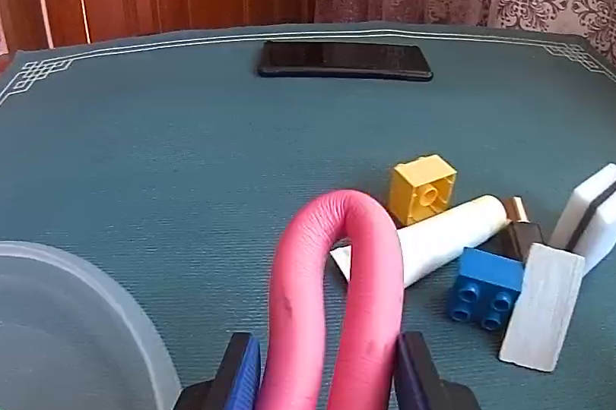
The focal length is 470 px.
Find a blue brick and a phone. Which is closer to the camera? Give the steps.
Blue brick: pixel (484, 295), depth: about 20.5 cm
Phone: pixel (285, 58), depth: about 42.7 cm
Comparison: 20.5 < 42.7
Closer: blue brick
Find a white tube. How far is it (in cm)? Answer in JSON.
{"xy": [437, 240], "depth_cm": 23.8}
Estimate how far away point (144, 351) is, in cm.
16.5
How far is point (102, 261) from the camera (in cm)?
24.2
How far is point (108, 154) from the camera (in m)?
0.320
